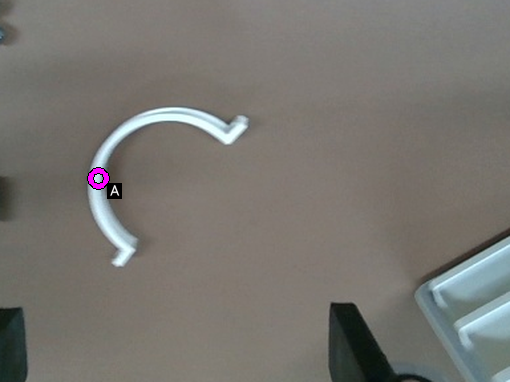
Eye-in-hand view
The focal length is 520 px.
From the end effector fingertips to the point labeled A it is 35.6cm.
